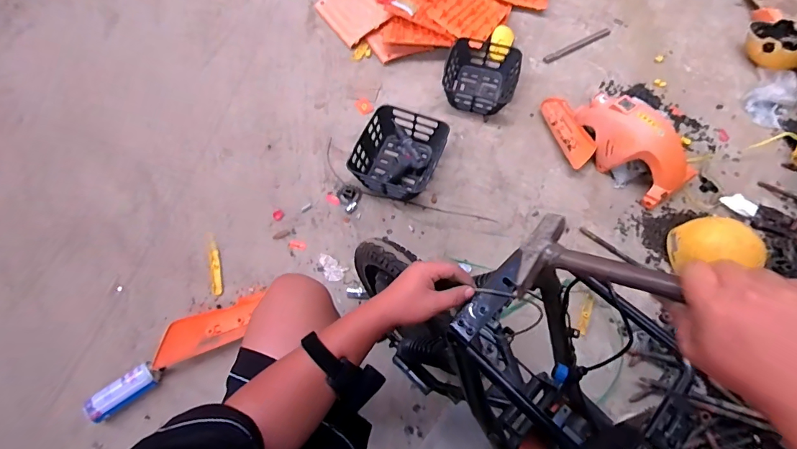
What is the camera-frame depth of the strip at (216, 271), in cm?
117.6
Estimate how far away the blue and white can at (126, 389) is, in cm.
97.0
